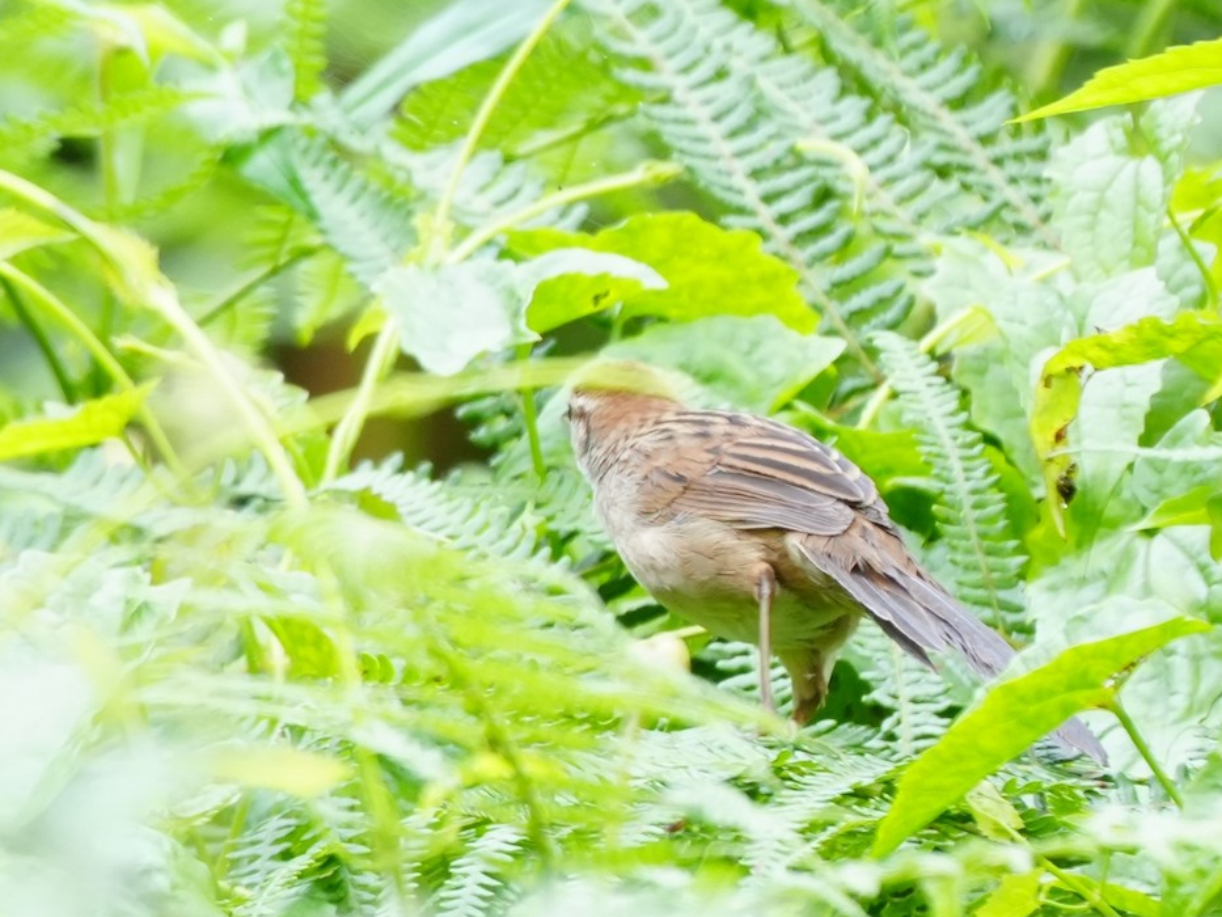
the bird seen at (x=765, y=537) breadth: 0.060 m
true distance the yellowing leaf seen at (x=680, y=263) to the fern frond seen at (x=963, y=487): 0.112 m
